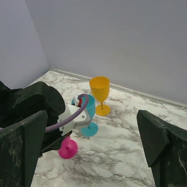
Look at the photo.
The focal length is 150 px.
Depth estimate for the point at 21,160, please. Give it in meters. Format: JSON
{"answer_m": 0.103}

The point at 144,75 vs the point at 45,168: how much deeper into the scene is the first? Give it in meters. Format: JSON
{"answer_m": 0.183}

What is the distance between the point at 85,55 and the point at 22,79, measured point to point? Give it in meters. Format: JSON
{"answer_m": 0.429}

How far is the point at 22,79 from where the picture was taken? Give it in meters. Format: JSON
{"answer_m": 0.965}

